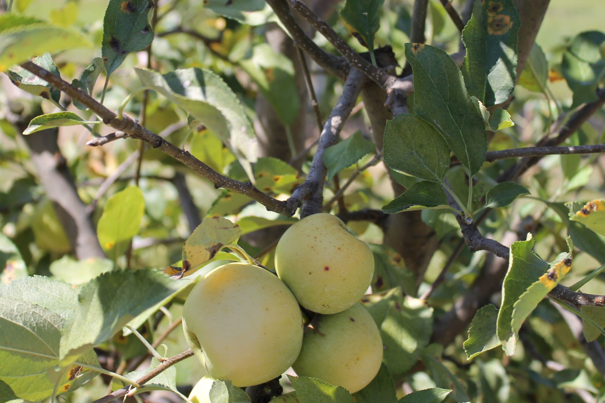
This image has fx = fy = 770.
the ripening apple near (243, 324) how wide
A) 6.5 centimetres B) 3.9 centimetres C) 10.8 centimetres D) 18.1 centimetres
A

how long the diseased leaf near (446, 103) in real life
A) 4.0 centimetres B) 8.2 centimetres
B

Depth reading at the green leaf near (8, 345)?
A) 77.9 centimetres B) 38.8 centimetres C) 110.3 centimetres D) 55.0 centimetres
B

